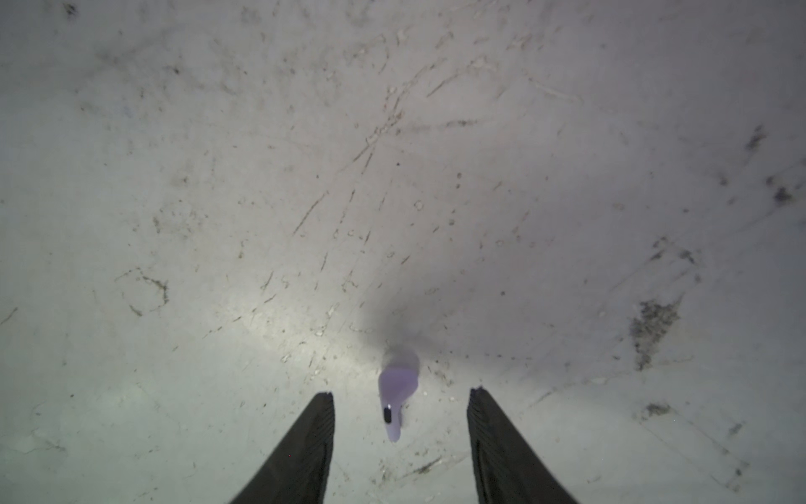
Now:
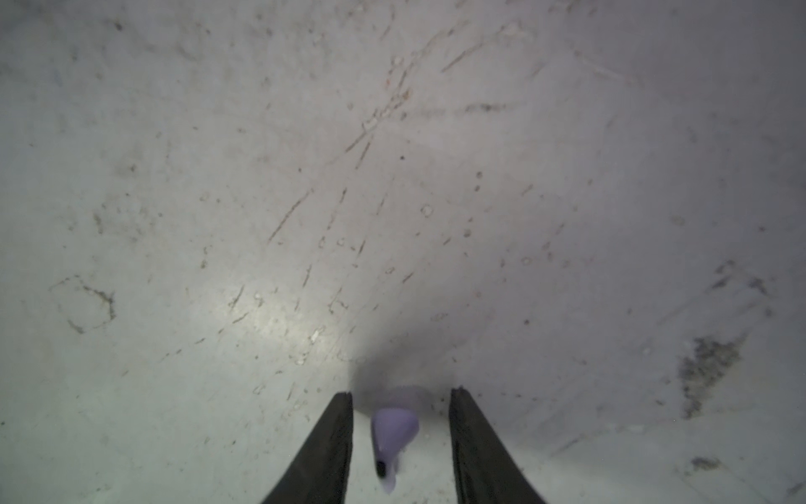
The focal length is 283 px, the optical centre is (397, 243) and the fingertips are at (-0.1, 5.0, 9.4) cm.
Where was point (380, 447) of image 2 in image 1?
[386, 403]
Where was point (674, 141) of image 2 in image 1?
[611, 144]
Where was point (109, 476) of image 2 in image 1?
[160, 438]
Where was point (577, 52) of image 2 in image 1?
[530, 78]
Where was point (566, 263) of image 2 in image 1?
[532, 244]
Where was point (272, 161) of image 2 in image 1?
[296, 170]
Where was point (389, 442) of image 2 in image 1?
[394, 399]
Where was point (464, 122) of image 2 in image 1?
[445, 134]
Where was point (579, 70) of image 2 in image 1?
[532, 92]
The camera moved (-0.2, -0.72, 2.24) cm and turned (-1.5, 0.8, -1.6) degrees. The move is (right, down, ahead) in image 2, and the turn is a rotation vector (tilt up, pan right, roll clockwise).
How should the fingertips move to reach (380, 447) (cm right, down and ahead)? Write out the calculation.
Same point in image 1: (386, 403)
Lens distortion: small
Without the rotation = (386, 403) rotated by (1.5, -0.8, 1.6) degrees = (378, 393)
Disparity in y = 393 − 447 = -54 px
Pixels from centre = 393 − 243 = 150 px
Depth = (focal length × move down − pixels from centre × move ahead) / disparity = (283 × (-0.72) − 150 × 2.24) / (-54) = (-203.76 − 336) / (-54) = -539.76 / (-54) = 10.0 cm
Right of the camera ≈ -0.6 cm
Down from the camera ≈ 6.8 cm
From the fingertips = (right, down, depth) − fingertips = (-0.6, 6.8, 10.0) − (-0.1, 5.0, 9.4) = (-0.5, 1.8, 0.6) cm
If I closed now, would that point be between the fingertips? maybe
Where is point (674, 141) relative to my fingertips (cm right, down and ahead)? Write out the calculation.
Same point in image 1: (611, 144)
Lens distortion: small
Without the rotation = (611, 144) rotated by (1.5, -0.8, 1.6) degrees = (610, 143)
Disparity in x = 610 − 674 = -64 px
Pixels from centre = 610 − 397 = 213 px
Depth = (focal length × move right − pixels from centre × move ahead) / disparity = (283 × (-0.2) − 213 × 2.24) / (-64) = (-56.6 − 477.12) / (-64) = -533.72 / (-64) = 8.3 cm
Right of the camera ≈ 8.2 cm
Down from the camera ≈ -2.8 cm
From the fingertips = (right, down, depth) − fingertips = (8.2, -2.8, 8.3) − (-0.1, 5.0, 9.4) = (8.3, -7.8, -1.1) cm
If I closed now, would that point be between the fingertips? no
